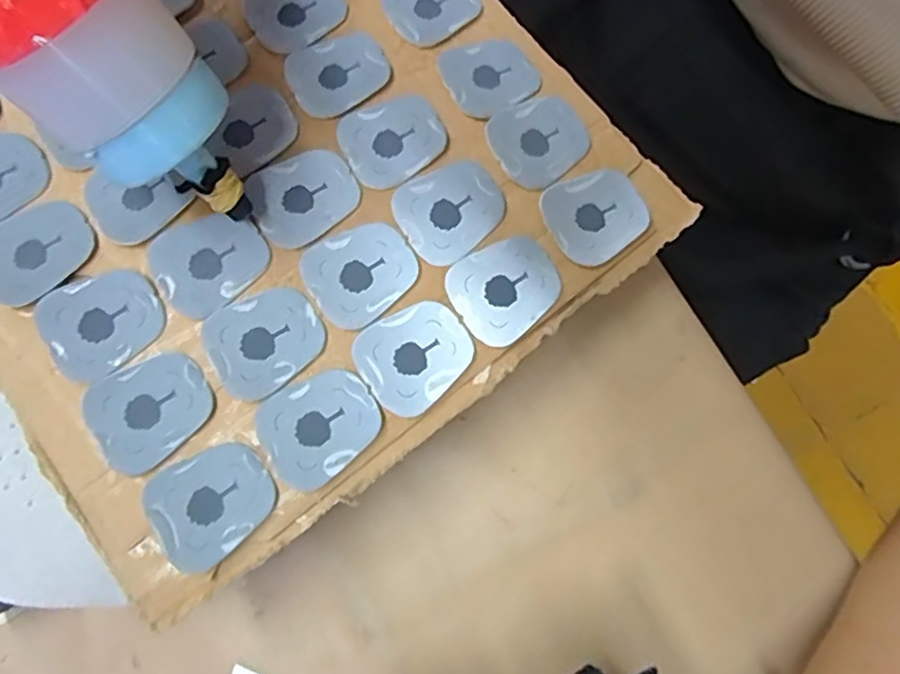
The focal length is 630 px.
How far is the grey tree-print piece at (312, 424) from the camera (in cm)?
20.9
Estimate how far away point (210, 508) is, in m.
0.20
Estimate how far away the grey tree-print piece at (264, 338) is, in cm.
21.6
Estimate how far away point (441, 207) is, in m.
0.23
